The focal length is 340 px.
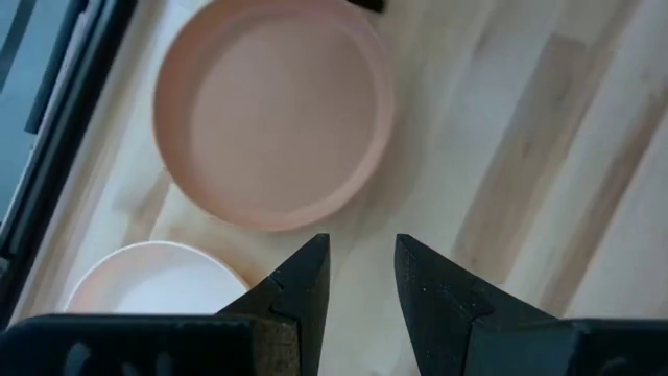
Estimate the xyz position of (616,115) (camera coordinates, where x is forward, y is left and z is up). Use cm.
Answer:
(23.1, -19.4, 5.2)

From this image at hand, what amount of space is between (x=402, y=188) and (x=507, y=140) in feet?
0.270

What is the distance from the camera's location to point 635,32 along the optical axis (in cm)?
23.1

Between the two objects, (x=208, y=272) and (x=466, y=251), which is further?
(x=208, y=272)

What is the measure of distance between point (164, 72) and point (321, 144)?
13.9cm

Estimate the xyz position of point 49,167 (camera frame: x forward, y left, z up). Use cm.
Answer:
(28.5, 24.5, 2.0)

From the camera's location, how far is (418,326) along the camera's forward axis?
0.278 ft

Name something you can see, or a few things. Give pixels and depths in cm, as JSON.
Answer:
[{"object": "terracotta plate", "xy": [273, 110], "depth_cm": 26.9}]

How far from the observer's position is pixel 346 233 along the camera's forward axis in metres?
0.258

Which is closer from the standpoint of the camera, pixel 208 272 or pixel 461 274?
pixel 461 274

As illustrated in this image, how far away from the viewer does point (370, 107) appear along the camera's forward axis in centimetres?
25.7

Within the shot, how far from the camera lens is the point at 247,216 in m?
0.268

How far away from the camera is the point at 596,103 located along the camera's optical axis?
0.765ft

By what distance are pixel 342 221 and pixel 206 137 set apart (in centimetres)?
13.2

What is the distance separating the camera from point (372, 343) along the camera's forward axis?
25.3 centimetres

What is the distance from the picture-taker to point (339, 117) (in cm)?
26.0

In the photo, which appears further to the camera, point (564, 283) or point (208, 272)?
point (208, 272)

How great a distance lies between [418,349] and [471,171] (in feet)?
0.608
